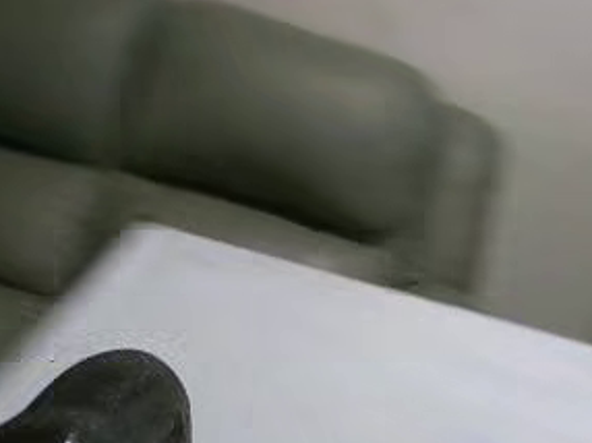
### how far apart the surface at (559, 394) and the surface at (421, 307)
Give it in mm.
164

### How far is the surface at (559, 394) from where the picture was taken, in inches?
26.9

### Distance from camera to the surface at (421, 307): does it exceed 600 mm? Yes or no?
Yes.

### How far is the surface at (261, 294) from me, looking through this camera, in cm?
72.4

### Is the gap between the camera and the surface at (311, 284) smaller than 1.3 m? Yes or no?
Yes.

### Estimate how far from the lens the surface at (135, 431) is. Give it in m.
0.085

